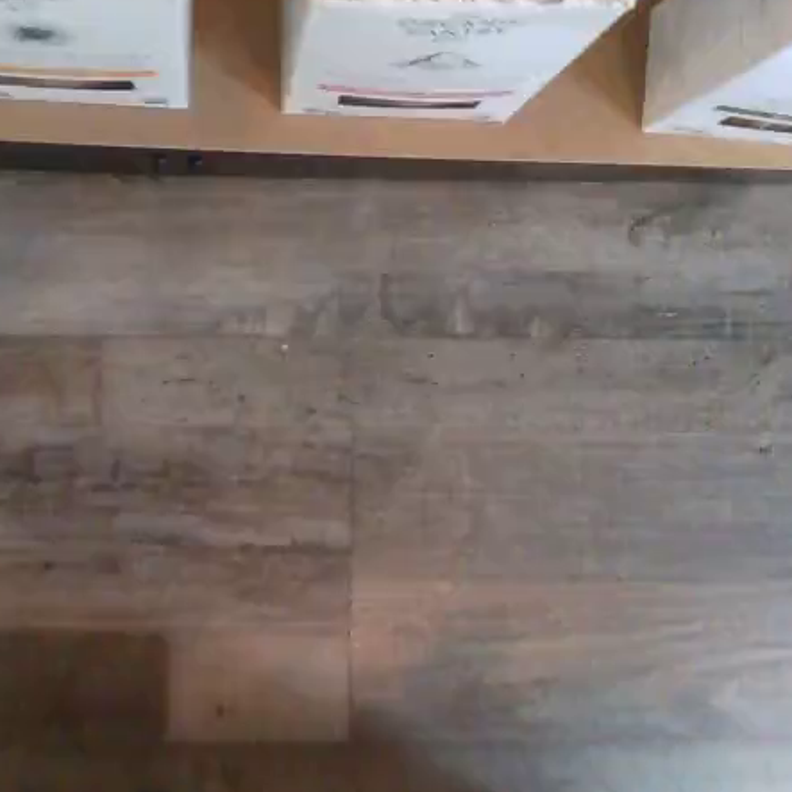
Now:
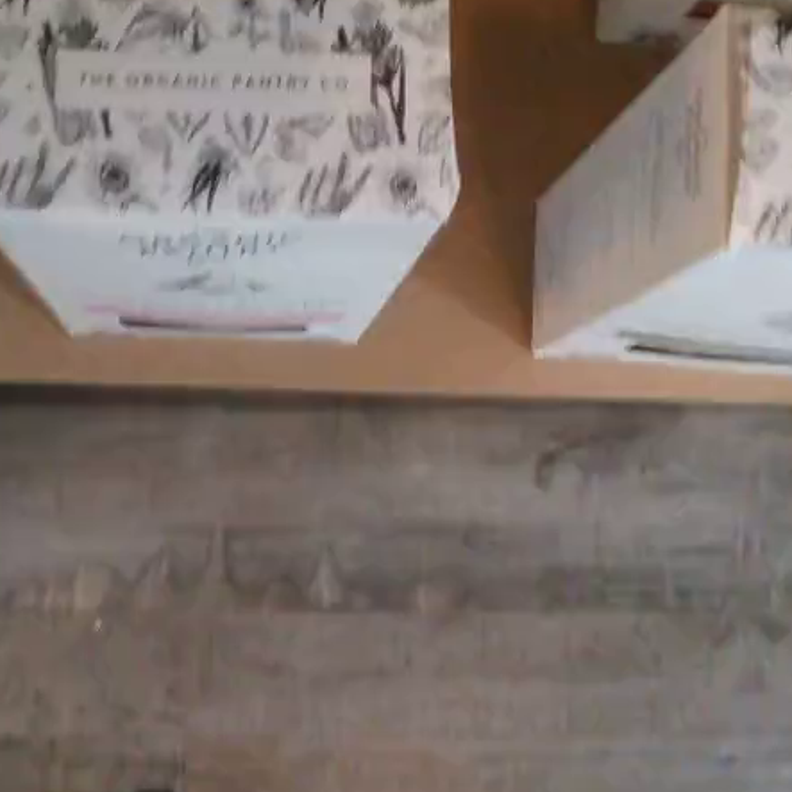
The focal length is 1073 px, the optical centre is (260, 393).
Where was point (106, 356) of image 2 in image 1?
[310, 130]
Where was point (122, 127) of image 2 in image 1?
out of view
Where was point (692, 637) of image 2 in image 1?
[743, 360]
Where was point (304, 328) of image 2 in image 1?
[475, 105]
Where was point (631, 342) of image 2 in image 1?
[724, 116]
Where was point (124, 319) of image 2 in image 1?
[342, 97]
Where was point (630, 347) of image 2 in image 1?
[721, 122]
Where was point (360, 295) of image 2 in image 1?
[535, 73]
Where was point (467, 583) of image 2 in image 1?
[570, 318]
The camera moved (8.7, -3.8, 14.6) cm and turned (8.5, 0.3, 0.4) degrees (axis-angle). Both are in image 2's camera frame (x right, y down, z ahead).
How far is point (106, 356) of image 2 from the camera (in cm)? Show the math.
Same point in image 1: (310, 130)
Lens distortion: small
Corrected for the turn = (310, 130) rotated by (-8.5, -0.3, -0.4) degrees = (302, 294)
Shift in x = 302 − 106 = 196 px
Pixels from centre = 302 − 260 = 42 px
Depth = (focal length × move right − pixels from centre × move ahead) / shift = (1073 × 8.7 − 42 × 14.6) / 196 = (9335.1 − 613.2) / 196 = 8721.9 / 196 = 44.5 cm
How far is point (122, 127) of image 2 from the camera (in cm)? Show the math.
Same point in image 1: out of view, so can't triangulate
Depth by eye ≈ 26.4 cm
